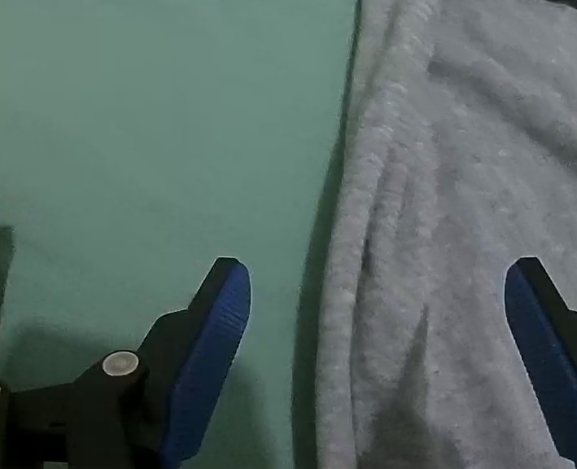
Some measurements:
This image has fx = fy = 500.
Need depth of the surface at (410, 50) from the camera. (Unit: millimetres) Around 187 millimetres.
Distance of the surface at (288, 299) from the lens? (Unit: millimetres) Around 170 millimetres.
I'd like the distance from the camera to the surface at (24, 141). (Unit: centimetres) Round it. Around 17 centimetres.
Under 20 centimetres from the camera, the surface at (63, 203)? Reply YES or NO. YES.
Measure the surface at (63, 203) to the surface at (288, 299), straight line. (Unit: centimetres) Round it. Around 9 centimetres.
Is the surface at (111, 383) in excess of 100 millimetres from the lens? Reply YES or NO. NO.
